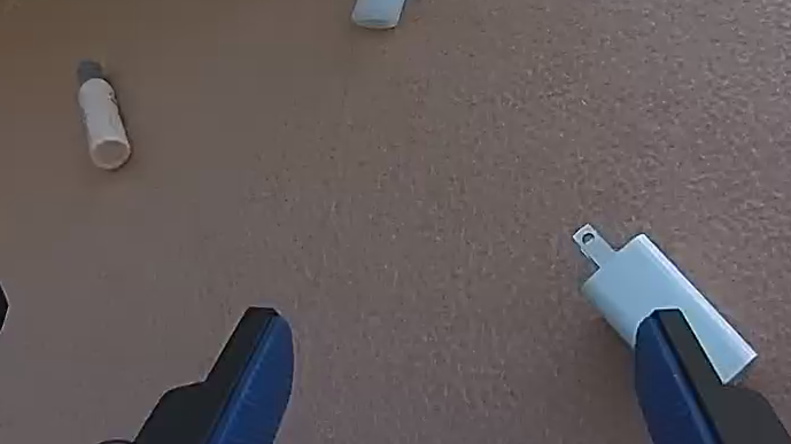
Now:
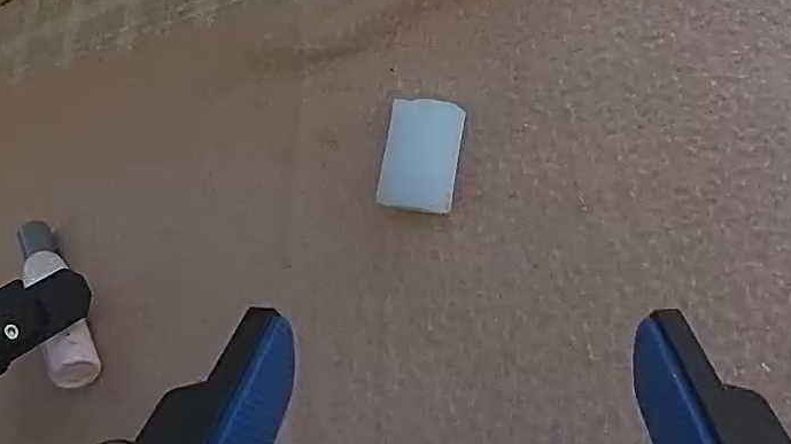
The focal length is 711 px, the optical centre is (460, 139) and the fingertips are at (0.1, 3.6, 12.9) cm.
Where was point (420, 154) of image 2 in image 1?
out of view
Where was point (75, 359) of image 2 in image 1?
[111, 138]
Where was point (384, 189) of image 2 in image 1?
[356, 12]
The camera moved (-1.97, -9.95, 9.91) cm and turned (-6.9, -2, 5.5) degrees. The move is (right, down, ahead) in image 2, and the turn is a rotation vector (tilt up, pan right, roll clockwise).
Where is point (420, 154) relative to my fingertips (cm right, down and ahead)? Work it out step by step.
In image 1: out of view, so can't triangulate
Estimated depth ~ 19.0 cm
Right of the camera = (x - centre x) * depth / focal length = (420 - 460) * 19.0 / 711 = -1.1 cm
Down from the camera = (y - centre y) * depth / focal length = (154 - 139) * 19.0 / 711 = 0.4 cm
From the fingertips = (right, down, depth) - fingertips = (-1.1, 0.4, 19.0) - (0.1, 3.6, 12.9) = (-1.2, -3.2, 6.1) cm
Between the fingers? no
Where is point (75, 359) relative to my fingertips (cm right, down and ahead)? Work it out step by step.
In image 1: (111, 138)
Lens distortion: too large to triangulate
Estimated depth ~ 21.7 cm
Right of the camera ~ -13.7 cm
Down from the camera ~ 7.8 cm
From the fingertips = (right, down, depth) - fingertips = (-13.7, 7.8, 21.7) - (0.1, 3.6, 12.9) = (-13.8, 4.2, 8.8) cm
Between the fingers? no
